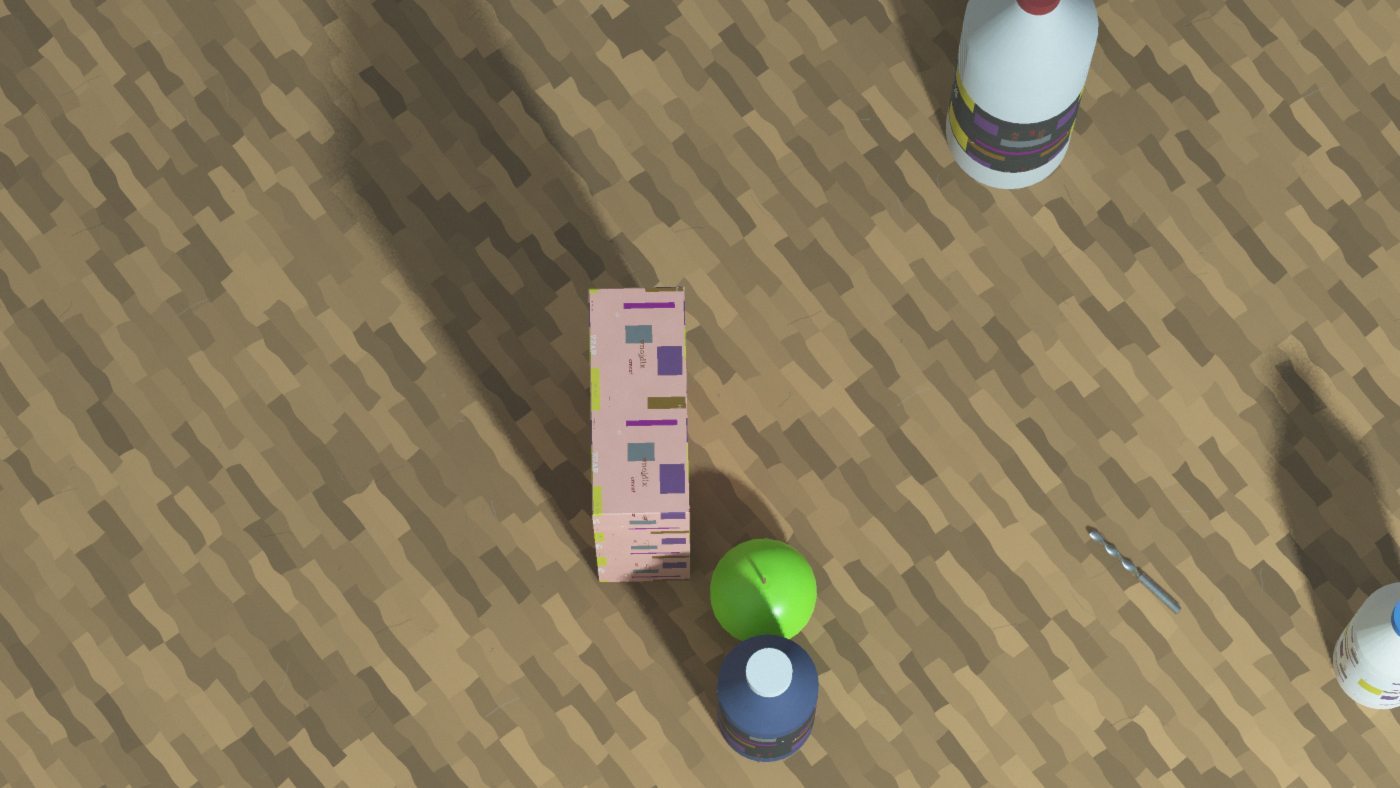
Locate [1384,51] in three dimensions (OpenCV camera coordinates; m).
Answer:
(0.484, -0.242, 3.236)

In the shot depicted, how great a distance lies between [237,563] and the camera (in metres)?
3.147

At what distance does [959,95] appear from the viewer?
3.096 meters

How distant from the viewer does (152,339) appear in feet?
10.451

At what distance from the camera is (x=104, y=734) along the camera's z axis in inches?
122.79

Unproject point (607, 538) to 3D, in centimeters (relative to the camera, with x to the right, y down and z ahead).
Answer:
(-6.1, 9.5, 300.4)

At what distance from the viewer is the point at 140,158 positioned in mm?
3217

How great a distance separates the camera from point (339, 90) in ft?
10.594

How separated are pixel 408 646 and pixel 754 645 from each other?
0.268 metres

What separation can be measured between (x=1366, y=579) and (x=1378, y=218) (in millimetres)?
259

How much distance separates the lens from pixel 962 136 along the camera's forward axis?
315.4 centimetres

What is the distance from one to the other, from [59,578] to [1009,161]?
0.714m

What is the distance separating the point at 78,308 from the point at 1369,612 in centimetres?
91.5

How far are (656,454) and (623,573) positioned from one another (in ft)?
0.635

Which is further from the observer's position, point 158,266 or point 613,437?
point 158,266

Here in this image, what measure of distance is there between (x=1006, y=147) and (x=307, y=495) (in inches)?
21.16

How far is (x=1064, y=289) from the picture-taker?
3.194m

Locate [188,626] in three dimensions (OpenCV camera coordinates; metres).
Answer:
(-0.351, 0.159, 3.137)

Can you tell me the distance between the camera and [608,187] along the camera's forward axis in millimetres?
3212
